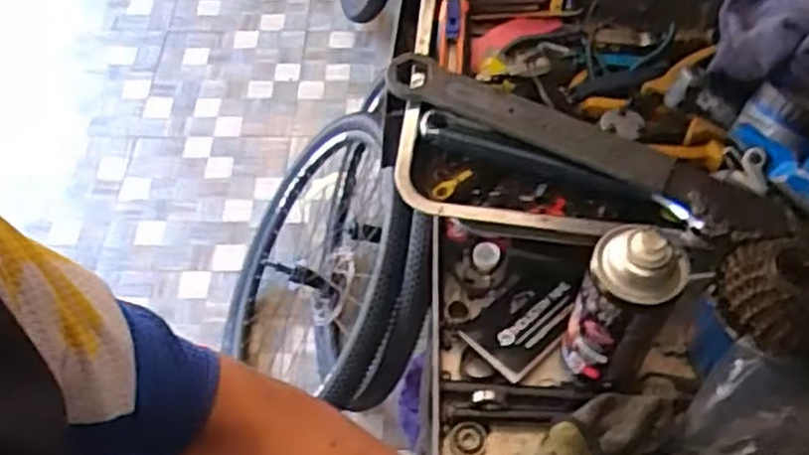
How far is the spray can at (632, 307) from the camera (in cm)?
56.9
